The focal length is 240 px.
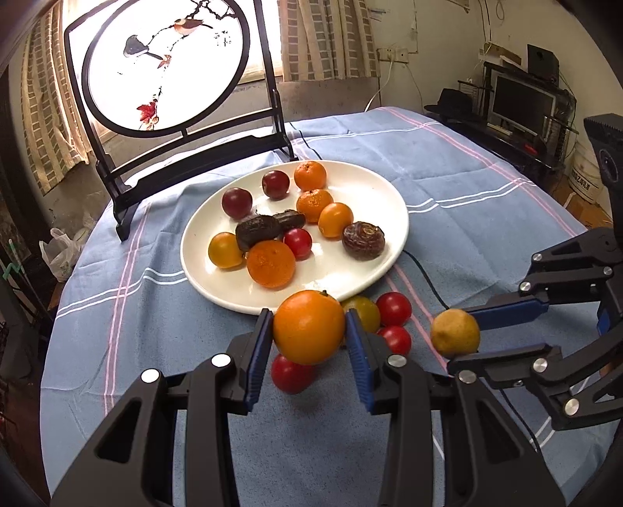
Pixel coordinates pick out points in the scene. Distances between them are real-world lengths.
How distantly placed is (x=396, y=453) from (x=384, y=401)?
0.87 inches

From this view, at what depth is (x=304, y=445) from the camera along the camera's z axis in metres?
0.128

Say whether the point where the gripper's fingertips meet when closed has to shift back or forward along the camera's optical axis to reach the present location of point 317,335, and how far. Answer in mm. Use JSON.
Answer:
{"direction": "back", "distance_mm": 28}

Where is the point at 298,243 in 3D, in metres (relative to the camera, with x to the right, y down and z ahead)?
(-0.009, -0.012, 0.230)

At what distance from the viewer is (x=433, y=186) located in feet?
1.078

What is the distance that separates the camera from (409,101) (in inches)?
40.56

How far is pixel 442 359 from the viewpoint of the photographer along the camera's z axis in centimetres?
15.9

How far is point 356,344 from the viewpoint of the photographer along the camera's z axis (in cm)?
9.1

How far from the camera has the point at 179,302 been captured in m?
0.227

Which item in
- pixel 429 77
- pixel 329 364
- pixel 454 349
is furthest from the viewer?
pixel 429 77

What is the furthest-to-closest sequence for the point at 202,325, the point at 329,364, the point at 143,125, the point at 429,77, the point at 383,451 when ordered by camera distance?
the point at 429,77 > the point at 143,125 > the point at 202,325 > the point at 329,364 > the point at 383,451

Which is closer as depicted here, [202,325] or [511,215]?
[202,325]

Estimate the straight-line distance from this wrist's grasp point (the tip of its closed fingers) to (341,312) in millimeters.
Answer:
25

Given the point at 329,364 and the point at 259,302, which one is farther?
the point at 259,302

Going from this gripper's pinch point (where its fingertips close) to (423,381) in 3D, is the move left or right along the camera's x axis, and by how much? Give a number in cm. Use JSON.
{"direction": "right", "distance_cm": 3.8}

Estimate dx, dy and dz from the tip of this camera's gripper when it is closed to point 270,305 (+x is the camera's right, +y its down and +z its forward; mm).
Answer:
(-33, 8, 75)

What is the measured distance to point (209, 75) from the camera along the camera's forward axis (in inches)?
11.46

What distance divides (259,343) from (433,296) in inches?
6.89

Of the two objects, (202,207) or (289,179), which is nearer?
(202,207)

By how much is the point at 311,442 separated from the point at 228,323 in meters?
0.124

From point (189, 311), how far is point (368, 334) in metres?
0.191

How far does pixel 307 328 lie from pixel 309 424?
9.4 centimetres

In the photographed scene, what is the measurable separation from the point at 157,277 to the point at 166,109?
0.284 meters

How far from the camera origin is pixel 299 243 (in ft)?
0.755

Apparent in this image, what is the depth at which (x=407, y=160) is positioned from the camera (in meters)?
0.391

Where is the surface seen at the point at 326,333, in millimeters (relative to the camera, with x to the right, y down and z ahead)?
(8, 35, 104)

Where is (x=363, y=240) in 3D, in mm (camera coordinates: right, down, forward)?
(52, -15, 217)
